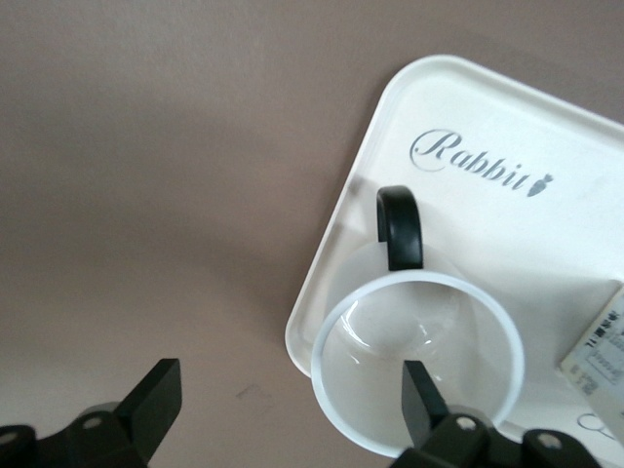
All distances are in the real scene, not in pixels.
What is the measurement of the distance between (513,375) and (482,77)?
16.0cm

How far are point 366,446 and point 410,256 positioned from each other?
0.10 m

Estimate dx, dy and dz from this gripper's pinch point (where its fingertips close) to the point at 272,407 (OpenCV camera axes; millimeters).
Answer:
(-22, 64, 118)

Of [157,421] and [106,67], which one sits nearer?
[157,421]

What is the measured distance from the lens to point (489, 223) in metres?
0.24

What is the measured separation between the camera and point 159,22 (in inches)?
8.94

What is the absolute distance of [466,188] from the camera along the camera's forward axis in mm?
233

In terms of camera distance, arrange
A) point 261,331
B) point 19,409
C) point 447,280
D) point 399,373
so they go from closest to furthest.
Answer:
1. point 447,280
2. point 399,373
3. point 261,331
4. point 19,409

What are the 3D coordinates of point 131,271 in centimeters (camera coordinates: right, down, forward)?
(-13.0, 2.4, 26.6)

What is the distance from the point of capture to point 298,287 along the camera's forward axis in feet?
0.85

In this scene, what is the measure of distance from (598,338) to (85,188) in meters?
0.35

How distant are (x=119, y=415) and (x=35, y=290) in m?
0.22

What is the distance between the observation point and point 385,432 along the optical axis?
0.626 ft

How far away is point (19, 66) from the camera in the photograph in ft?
0.79

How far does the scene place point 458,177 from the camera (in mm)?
231

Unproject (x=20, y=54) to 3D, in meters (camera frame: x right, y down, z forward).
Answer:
(-0.186, -0.116, 0.237)

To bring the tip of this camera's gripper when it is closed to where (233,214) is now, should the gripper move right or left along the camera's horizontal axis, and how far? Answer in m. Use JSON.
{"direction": "left", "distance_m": 0.044}

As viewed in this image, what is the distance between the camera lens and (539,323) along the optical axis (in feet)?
0.82

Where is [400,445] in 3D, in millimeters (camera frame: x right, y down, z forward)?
(42, 102, 185)

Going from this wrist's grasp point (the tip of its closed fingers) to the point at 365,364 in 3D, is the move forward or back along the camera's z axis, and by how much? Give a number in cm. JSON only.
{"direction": "forward", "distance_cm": 8.3}

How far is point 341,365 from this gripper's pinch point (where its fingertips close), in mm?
62

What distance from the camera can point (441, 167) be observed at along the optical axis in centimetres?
23.1

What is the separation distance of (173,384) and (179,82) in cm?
18.0

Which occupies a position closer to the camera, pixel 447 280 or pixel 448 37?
pixel 447 280

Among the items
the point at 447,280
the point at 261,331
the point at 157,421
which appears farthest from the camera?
the point at 261,331

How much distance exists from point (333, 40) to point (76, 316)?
262 millimetres

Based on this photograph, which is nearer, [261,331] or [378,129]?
[378,129]
